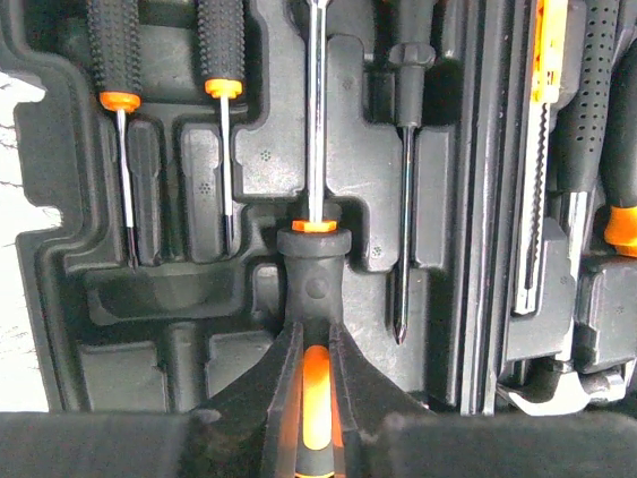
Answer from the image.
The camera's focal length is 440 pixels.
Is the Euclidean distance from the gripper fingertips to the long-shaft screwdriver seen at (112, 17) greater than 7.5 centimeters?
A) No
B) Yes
B)
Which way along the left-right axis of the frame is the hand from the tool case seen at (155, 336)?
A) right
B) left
A)
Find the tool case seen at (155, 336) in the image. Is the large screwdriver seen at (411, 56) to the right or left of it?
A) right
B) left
A)
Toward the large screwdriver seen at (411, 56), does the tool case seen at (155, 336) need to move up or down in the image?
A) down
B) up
B)
